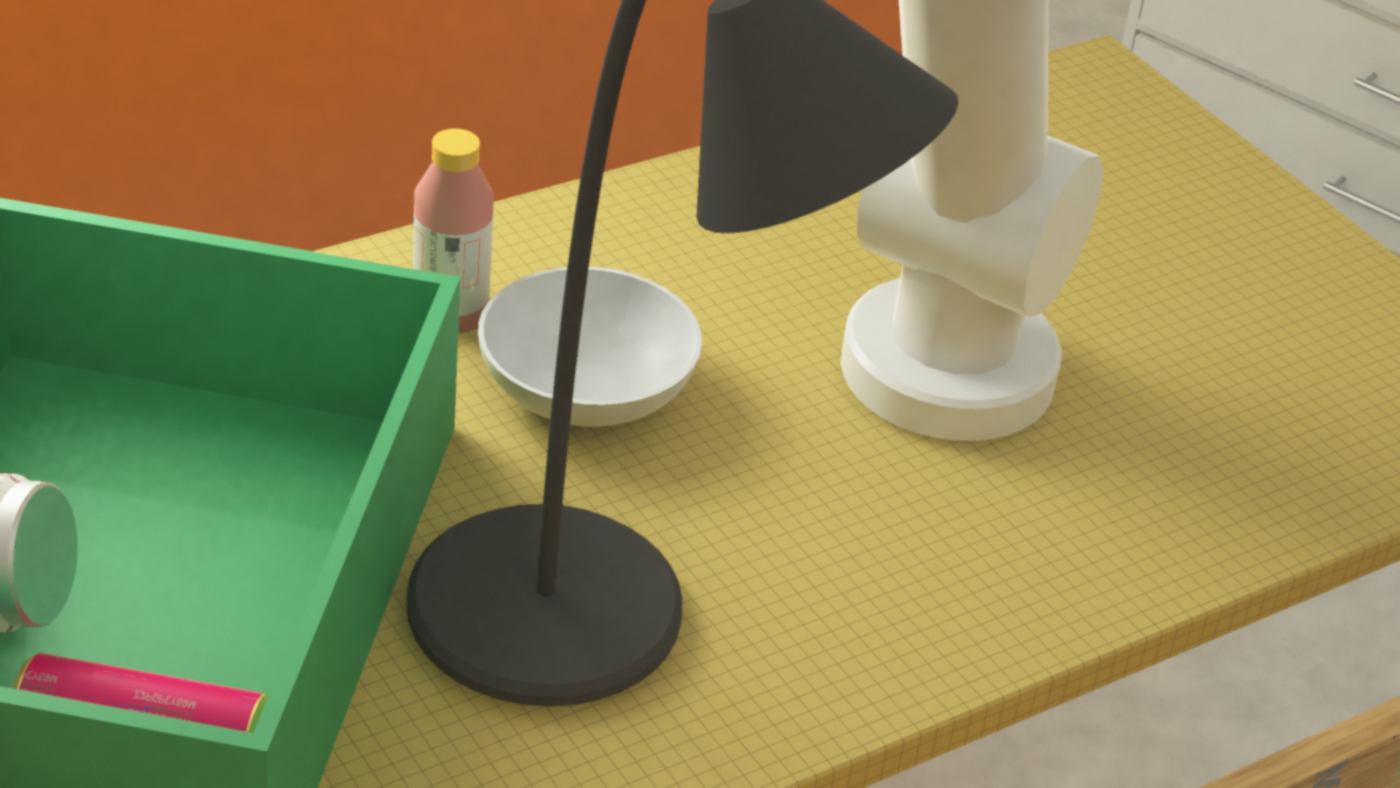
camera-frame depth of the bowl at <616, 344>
5.5 feet
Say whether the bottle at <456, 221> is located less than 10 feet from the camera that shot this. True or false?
true
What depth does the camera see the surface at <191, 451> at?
5.2 feet
